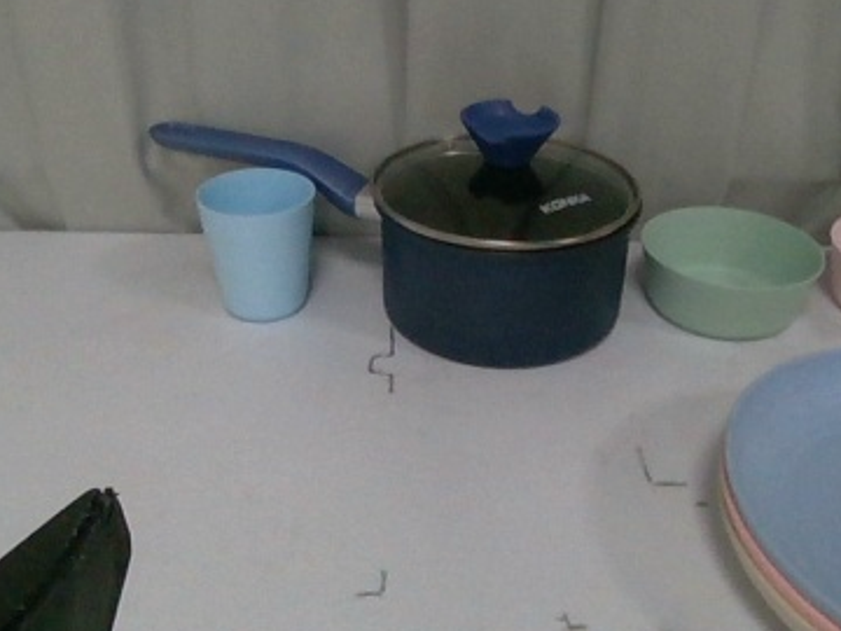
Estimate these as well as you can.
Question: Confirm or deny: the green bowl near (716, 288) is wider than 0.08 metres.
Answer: Yes

